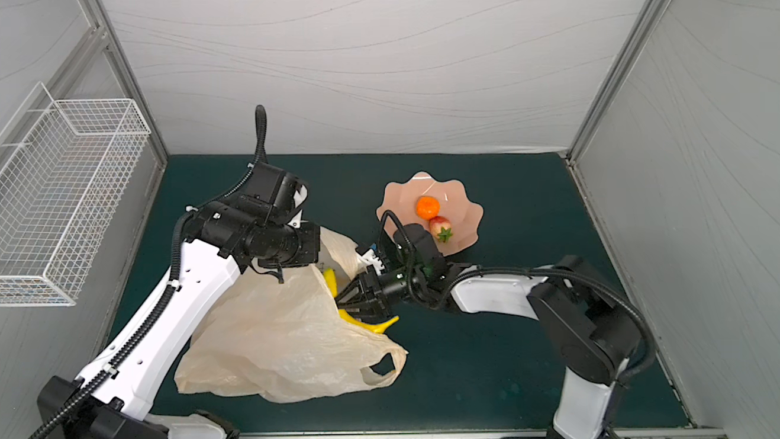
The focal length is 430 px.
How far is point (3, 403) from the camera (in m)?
0.681
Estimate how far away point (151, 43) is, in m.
1.002
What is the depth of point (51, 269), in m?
0.555
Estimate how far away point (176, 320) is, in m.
0.444
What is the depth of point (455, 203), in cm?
110.5
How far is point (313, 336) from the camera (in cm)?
71.4
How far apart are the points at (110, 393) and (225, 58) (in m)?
0.823
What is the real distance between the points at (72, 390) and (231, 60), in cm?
82.2
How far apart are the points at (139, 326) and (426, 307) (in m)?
0.433
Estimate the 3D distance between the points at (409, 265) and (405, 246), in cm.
3.9
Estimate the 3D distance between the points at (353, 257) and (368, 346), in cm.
19.1
